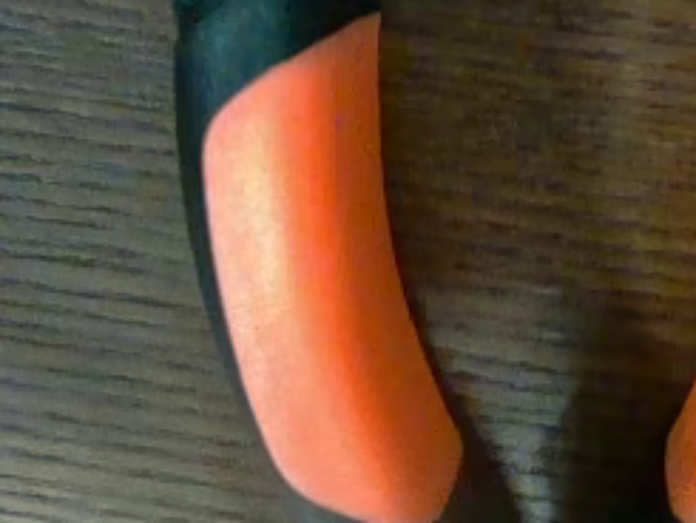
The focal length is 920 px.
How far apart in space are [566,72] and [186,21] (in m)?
0.03

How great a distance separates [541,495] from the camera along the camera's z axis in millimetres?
90

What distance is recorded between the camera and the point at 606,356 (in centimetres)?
8.3

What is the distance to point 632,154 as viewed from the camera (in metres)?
0.08

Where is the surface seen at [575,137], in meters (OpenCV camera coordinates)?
(0.019, -0.010, 0.076)

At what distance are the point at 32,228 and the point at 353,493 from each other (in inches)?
1.56

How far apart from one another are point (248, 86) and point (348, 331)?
0.061 feet

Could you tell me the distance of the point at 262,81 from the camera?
0.07 m

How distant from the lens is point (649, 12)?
0.07m

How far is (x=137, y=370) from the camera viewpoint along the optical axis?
95mm

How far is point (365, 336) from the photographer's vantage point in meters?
0.07

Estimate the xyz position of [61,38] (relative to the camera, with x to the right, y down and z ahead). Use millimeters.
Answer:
(-23, -18, 84)

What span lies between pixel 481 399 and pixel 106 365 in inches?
1.42

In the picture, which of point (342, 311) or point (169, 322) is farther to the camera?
point (169, 322)

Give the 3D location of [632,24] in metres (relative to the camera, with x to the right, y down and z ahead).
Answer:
(0.023, -0.019, 0.072)

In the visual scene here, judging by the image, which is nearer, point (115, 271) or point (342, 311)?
point (342, 311)

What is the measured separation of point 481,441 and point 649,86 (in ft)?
0.12

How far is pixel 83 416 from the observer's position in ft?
0.32

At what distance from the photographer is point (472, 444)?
0.294 feet

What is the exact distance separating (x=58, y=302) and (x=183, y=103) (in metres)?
0.03
